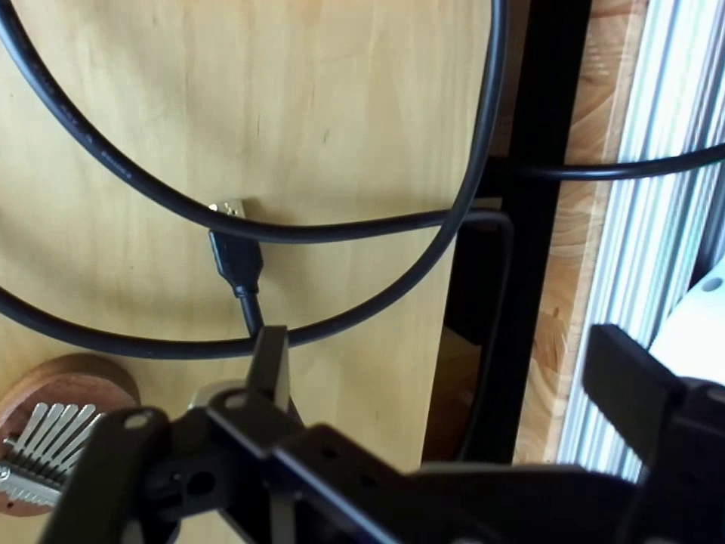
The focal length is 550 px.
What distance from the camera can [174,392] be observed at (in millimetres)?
248

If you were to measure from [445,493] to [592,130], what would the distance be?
29.1cm

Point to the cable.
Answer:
[316, 233]

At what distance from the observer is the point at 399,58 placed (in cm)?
24.8

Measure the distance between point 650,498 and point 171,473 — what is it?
0.272 ft

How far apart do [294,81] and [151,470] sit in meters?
0.18

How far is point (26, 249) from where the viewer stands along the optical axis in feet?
0.66

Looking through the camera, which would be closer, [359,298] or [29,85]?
[29,85]

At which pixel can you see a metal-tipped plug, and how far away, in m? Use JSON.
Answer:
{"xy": [238, 260], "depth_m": 0.225}

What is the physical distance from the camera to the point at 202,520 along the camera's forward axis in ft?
0.91

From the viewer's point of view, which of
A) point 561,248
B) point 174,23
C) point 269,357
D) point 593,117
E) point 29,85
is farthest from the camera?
point 561,248

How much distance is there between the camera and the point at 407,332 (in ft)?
0.98

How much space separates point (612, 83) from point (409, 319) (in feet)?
0.56

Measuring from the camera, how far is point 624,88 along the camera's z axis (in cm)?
31.2

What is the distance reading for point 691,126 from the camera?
29.9 cm

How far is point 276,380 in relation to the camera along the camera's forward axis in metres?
0.12

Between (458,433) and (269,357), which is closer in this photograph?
(269,357)

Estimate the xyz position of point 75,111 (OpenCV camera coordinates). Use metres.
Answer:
(-0.095, -0.053, 0.179)

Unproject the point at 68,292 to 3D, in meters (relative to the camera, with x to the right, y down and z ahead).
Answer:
(-0.116, 0.008, 0.213)
